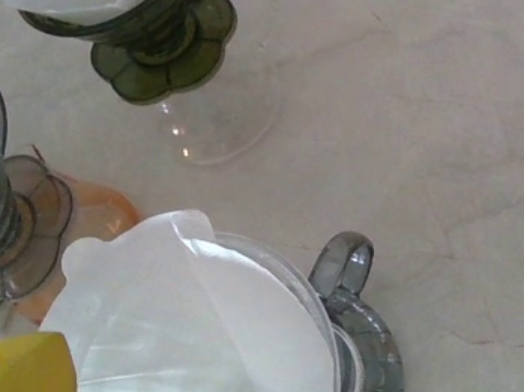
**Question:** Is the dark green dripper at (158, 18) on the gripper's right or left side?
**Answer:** I'm going with left.

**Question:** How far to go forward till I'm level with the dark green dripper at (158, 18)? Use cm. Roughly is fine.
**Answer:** Something like 24cm.

